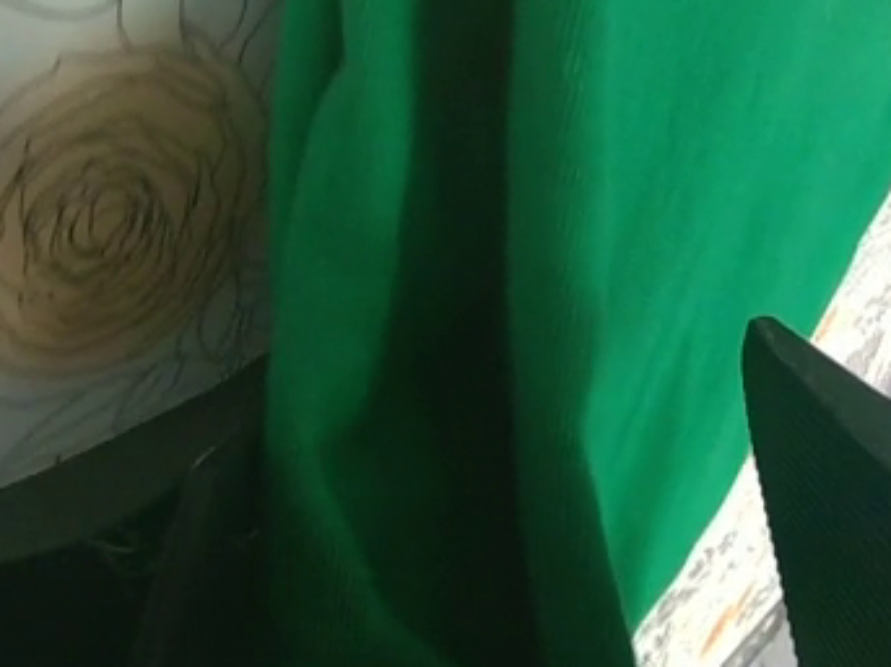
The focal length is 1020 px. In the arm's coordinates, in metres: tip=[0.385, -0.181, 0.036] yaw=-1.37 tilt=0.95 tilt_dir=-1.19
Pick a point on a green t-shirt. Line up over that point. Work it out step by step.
Green t-shirt: at (632, 22)
Going straight down, the gripper lands at: (419, 265)
Error right in the image ≈ 0.029 m
Error up in the image ≈ 0.036 m
Image right, in the arm's axes = (cos(yaw), sin(yaw)) = (cos(-1.37), sin(-1.37)) = (0.199, -0.980)
Image up, in the arm's axes = (-sin(yaw), cos(yaw)) = (0.980, 0.199)
Move = error right × image right + error up × image up = 0.029 × (0.199, -0.980) + 0.036 × (0.980, 0.199) = (0.041, -0.021) m
Goal = tip + move = (0.385, -0.181) + (0.041, -0.021) = (0.426, -0.202) m
Length of the move = √(0.041² + (-0.021)²) = 0.046 m
Lined up already (within 0.02 m)? 0.046 ≥ 0.02, so no
